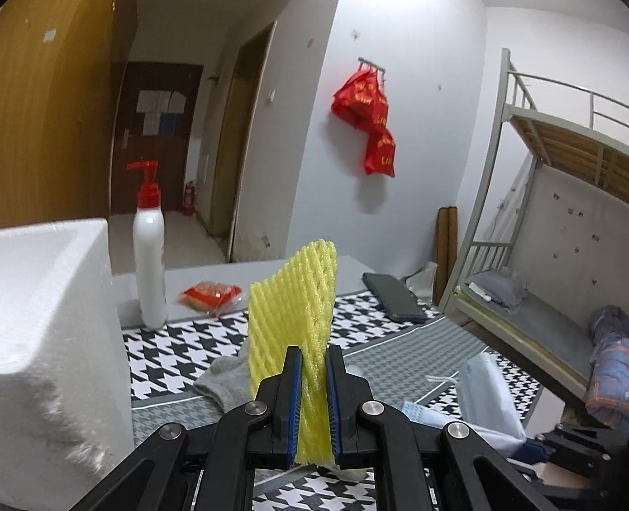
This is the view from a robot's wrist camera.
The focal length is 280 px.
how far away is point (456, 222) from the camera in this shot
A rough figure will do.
roughly 7 ft
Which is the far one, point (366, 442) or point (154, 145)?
point (154, 145)
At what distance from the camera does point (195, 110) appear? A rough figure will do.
roughly 10 ft
